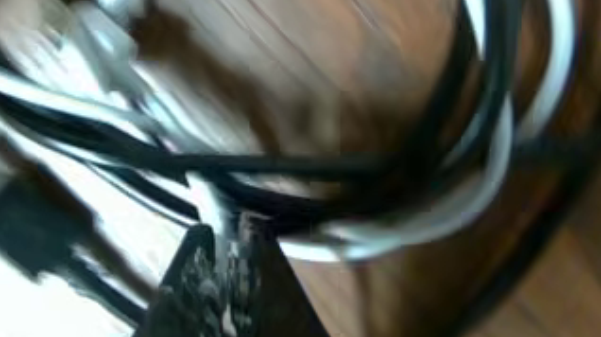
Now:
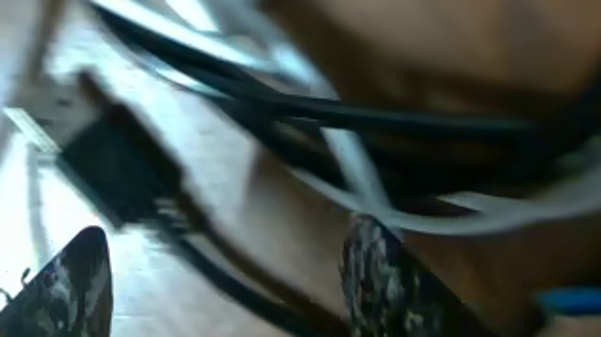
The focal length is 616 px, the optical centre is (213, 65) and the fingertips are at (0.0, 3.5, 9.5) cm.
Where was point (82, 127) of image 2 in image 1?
out of view
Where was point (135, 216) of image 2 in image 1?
[49, 266]
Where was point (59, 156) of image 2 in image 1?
out of view
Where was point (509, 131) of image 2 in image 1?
[358, 170]
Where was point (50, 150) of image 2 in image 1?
out of view
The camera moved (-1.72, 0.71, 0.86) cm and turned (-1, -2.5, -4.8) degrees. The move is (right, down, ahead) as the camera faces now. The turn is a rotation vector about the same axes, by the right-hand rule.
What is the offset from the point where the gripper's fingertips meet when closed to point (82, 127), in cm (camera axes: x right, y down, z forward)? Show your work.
In image 1: out of view, so can't triangulate
Depth ≈ 12.0 cm
Right of the camera = (x - centre x) · depth / focal length = (82 - 213) · 12.0 / 616 = -2.6 cm
Down from the camera = (y - centre y) · depth / focal length = (127 - 65) · 12.0 / 616 = 1.2 cm
From the fingertips = (right, down, depth) - fingertips = (-2.6, 1.2, 12.0) - (0.0, 3.5, 9.5) = (-2.6, -2.3, 2.5) cm
Is that point where the fingertips would close? no
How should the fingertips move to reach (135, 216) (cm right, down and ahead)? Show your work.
In image 1: (49, 266)
Lens distortion: small
Without the rotation = (49, 266) rotated by (1, 2.5, 4.8) degrees = (63, 239)
Disparity in x = 63 - 135 = -72 px
Pixels from centre = 63 - 213 = -150 px
Depth = (focal length · move right - pixels from centre · move ahead) / disparity = (616 · (-1.72) - (-150) · 0.86) / (-72) = (-1059.52 - (-129)) / (-72) = -930.52 / (-72) = 12.9 cm
Right of the camera = (x - centre x) · depth / focal length = (135 - 213) · 12.9 / 616 = -1.6 cm
Down from the camera = (y - centre y) · depth / focal length = (216 - 65) · 12.9 / 616 = 3.2 cm
From the fingertips = (right, down, depth) - fingertips = (-1.6, 3.2, 12.9) - (0.0, 3.5, 9.5) = (-1.6, -0.3, 3.4) cm
Is that point where the fingertips would close? no
